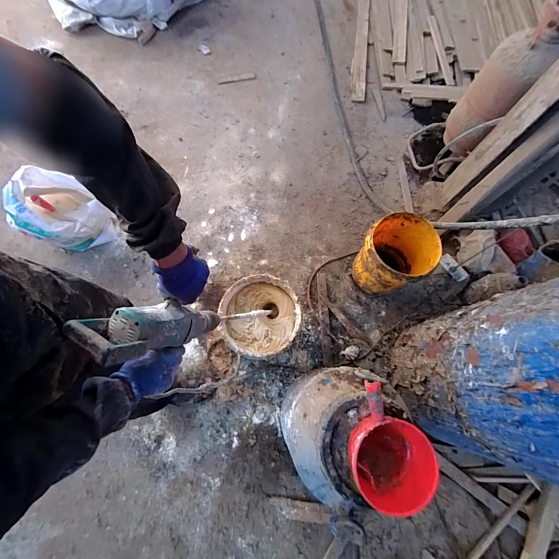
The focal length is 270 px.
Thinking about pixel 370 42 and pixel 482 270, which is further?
pixel 370 42

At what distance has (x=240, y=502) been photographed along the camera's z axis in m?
1.077

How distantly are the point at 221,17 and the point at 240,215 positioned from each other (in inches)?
66.38

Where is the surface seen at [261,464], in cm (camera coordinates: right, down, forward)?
(-7.4, 77.7, 113.1)

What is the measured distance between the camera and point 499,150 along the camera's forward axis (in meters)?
1.144

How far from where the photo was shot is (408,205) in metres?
1.570

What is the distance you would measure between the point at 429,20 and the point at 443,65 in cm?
31.0

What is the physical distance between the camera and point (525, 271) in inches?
48.66

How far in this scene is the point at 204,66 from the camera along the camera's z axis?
183.9 cm

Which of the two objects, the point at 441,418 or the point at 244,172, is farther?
the point at 244,172

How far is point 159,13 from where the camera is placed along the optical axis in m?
1.863

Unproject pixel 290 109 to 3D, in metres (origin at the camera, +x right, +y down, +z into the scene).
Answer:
(0.072, -1.104, 1.744)

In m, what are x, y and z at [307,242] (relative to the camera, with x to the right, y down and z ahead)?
(0.152, -0.205, 1.490)

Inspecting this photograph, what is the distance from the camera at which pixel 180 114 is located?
1.705m

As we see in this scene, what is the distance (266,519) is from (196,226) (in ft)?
4.461

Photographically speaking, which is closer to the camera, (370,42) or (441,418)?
(441,418)

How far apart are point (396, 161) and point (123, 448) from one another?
203.8cm

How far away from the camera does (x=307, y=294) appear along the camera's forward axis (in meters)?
1.384

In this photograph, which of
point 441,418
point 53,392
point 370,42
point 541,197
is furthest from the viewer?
point 370,42

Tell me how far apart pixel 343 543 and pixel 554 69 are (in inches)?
73.30

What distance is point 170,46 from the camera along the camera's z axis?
6.332 feet

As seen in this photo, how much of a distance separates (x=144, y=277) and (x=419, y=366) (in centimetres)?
131.8

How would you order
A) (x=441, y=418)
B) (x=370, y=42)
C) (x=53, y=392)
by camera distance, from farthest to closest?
(x=370, y=42) → (x=441, y=418) → (x=53, y=392)
